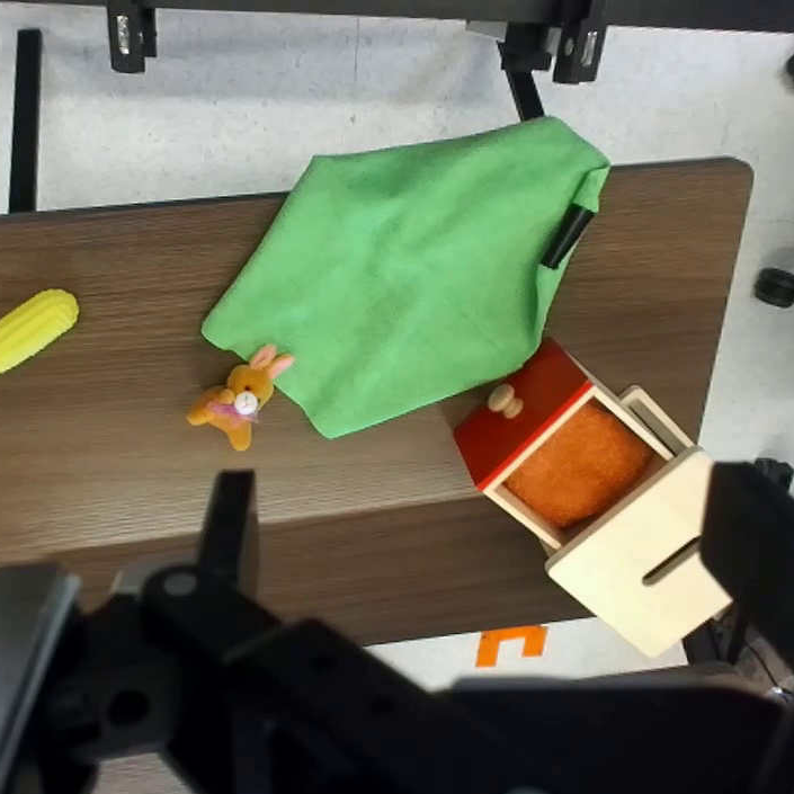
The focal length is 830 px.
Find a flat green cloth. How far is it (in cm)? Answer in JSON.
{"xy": [401, 282], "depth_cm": 60.9}
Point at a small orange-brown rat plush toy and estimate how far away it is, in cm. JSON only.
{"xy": [229, 409], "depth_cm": 63.4}
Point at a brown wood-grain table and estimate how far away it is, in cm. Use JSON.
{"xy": [107, 462], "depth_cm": 67.0}
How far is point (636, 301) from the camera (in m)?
0.645
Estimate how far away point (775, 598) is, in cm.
13.7
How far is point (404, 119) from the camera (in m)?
1.224
